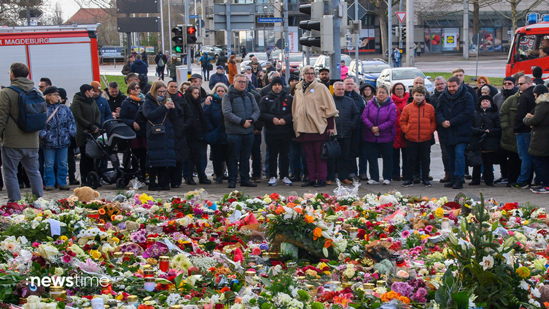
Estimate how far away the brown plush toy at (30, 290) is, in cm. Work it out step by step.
Opposite edges: (16, 285), (43, 293)
Real size ≈ 19.5 cm
Size in the image = √((43 - 16)² + (293 - 285)²) = 28 px
Focal length ≈ 630 px
Distance from the camera = focal length × real size / size in the image = 630 × 19.5 / 28 = 438.8 cm
